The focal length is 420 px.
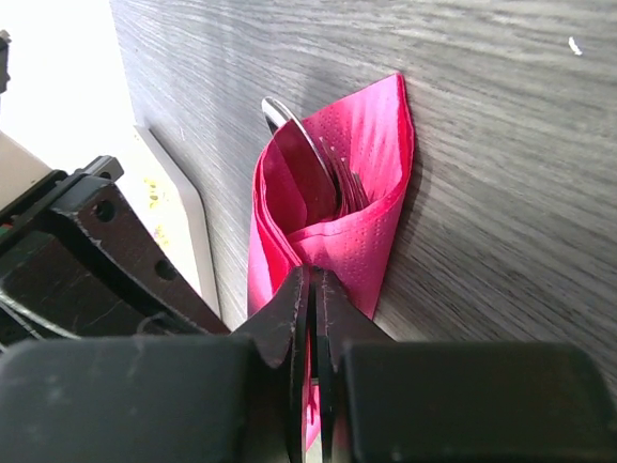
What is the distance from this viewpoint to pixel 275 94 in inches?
6.51

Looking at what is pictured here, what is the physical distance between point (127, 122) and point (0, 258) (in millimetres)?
500

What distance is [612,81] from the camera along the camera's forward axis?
0.204 feet

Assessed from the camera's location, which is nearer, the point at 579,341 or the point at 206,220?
the point at 579,341

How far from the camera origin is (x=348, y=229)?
0.118 metres

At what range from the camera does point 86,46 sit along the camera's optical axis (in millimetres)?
512

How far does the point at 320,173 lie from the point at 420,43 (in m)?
0.053

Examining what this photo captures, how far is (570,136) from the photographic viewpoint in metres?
0.070

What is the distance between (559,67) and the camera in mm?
68

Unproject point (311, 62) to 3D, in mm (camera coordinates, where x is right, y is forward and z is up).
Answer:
(1, 135, 55)

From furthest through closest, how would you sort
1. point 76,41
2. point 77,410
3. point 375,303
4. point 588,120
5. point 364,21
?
1. point 76,41
2. point 375,303
3. point 364,21
4. point 588,120
5. point 77,410

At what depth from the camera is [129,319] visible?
15.5 centimetres

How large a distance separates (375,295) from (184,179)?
0.792 ft

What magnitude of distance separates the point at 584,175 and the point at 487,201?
0.071 feet

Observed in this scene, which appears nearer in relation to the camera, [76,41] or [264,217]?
[264,217]

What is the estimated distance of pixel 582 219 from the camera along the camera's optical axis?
0.072m

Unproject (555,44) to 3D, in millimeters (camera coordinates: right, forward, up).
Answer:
(42, 68, 31)

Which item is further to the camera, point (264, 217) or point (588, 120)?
point (264, 217)

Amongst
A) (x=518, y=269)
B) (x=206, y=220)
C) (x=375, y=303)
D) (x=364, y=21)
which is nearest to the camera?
(x=518, y=269)

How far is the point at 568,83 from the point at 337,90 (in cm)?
7.1

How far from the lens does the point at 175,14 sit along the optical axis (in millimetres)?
253

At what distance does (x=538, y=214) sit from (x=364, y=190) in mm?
54

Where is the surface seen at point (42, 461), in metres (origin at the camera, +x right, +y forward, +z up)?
(-0.019, 0.030, -0.016)
